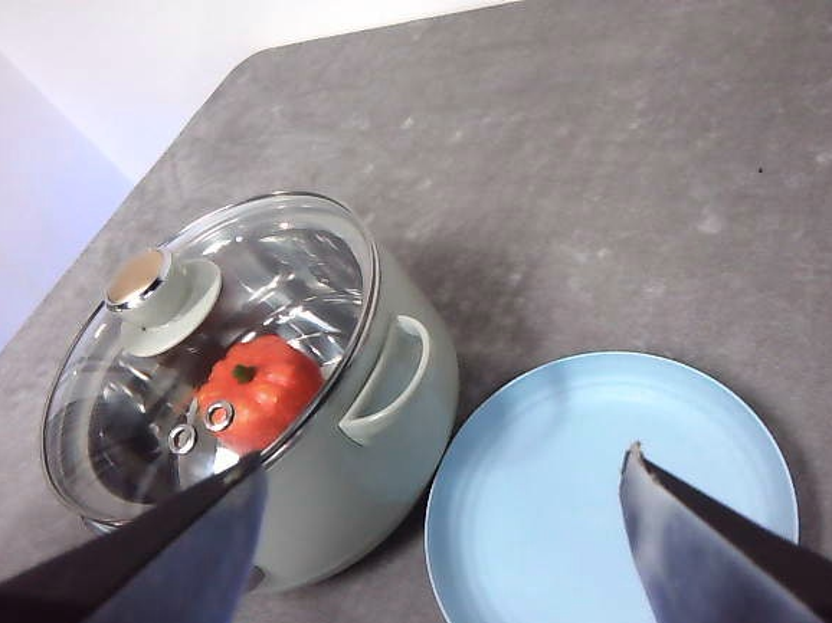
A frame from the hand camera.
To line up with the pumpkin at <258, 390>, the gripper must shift left.
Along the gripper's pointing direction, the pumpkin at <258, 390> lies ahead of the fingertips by 243 millimeters.
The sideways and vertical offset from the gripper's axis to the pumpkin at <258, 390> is 113 millimeters left and 98 millimeters down.
